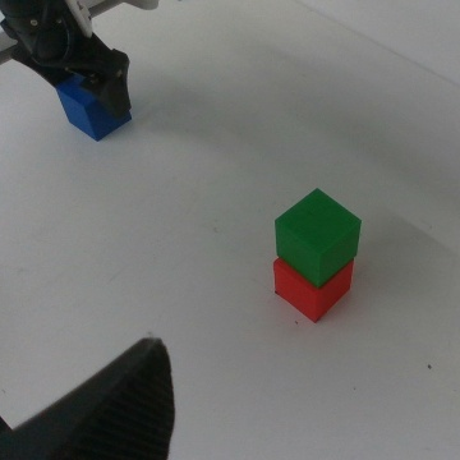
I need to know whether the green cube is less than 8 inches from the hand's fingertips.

No

